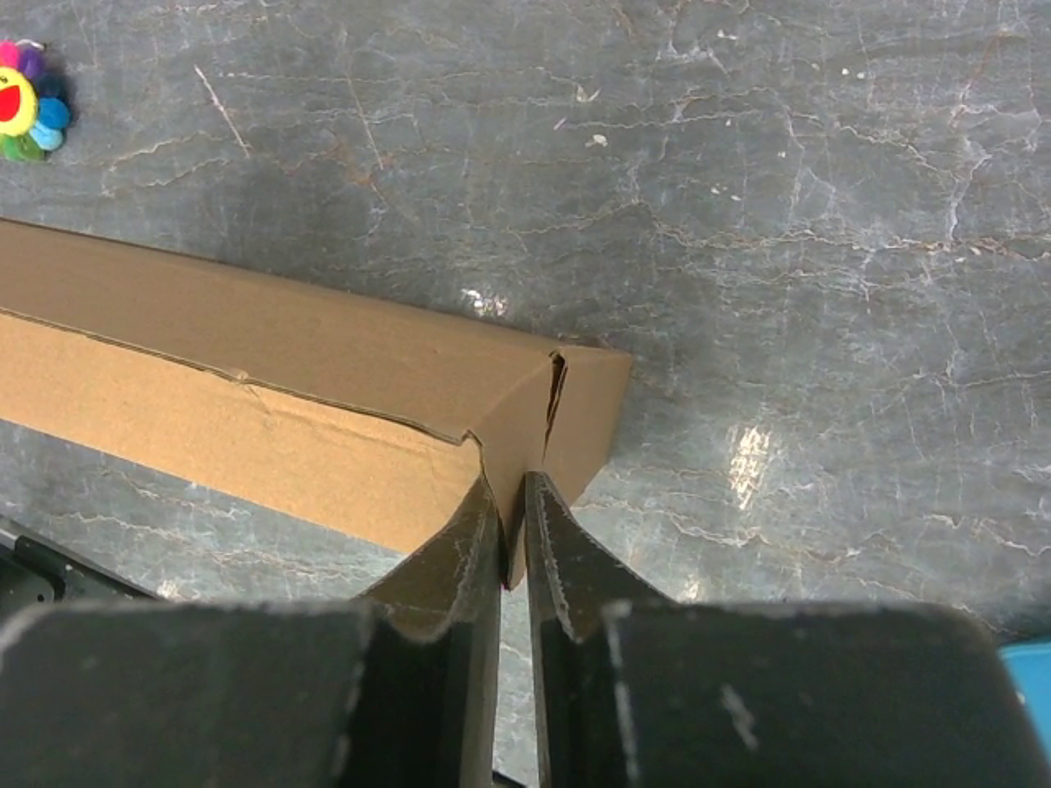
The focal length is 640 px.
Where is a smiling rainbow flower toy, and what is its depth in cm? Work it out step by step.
Pixel: (35, 114)
Edges: (35, 43), (35, 160)
Size in pixels = 160 - 43 = 117 px
Actual size: about 7.0 cm
Distance = focal length * actual size / size in pixels = 640 * 7.0 / 117 = 38.3 cm
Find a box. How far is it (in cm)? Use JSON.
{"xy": [275, 393], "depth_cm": 15.8}
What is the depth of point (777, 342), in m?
0.314
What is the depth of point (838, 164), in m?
0.302
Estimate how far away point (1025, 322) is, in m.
0.287
